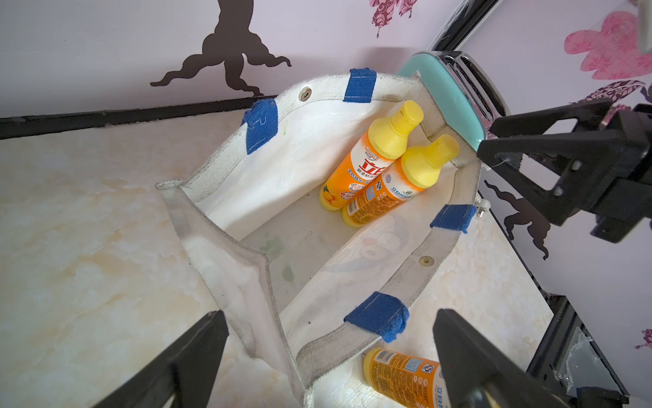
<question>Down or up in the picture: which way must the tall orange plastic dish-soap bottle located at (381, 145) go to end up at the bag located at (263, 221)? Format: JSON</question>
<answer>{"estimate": "down"}</answer>
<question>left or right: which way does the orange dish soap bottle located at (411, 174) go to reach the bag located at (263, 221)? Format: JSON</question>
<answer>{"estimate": "left"}</answer>
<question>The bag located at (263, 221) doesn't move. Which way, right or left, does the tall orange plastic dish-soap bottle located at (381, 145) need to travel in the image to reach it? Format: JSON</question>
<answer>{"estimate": "left"}</answer>
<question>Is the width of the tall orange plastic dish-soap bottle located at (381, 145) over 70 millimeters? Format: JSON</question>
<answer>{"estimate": false}</answer>
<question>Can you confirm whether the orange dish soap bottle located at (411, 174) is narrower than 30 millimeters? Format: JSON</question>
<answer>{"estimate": false}</answer>
